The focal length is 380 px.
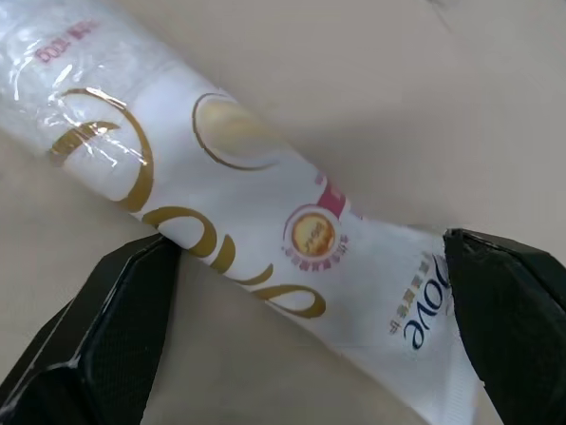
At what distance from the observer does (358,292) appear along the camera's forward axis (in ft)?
0.299

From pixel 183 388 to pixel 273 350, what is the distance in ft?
0.078

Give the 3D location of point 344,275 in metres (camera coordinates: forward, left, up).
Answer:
(0.090, -0.015, -0.015)

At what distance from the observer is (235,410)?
88mm

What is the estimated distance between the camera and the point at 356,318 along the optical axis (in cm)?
9.1

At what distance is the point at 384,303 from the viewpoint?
0.094 metres

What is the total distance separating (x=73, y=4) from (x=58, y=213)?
47 mm

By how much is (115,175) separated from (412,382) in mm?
90

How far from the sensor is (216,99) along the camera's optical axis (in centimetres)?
8.7

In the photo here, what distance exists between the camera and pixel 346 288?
0.295 feet

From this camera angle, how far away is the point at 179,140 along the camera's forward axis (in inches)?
3.13

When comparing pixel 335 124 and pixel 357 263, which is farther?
pixel 335 124

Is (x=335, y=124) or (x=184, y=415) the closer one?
(x=184, y=415)

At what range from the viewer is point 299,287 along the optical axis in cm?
8.6

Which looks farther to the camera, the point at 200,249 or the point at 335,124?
the point at 335,124

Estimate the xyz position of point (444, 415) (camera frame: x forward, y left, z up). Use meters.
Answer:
(0.101, -0.043, -0.054)

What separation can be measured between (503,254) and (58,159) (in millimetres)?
96

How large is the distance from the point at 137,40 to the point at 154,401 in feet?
0.270

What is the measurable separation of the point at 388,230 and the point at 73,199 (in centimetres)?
8.2

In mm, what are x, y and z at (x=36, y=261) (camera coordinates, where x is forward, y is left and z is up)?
(85, 57, -11)

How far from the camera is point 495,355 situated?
0.075 metres
